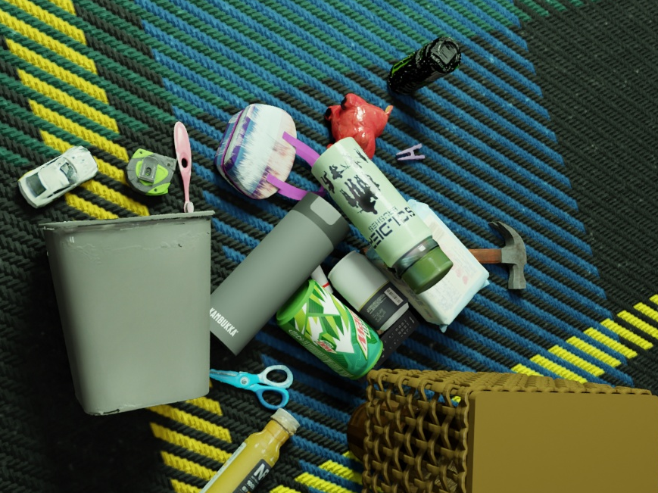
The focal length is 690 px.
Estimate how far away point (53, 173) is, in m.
0.887
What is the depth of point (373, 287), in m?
0.984
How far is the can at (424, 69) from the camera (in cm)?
104.1
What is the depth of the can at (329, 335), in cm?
99.8
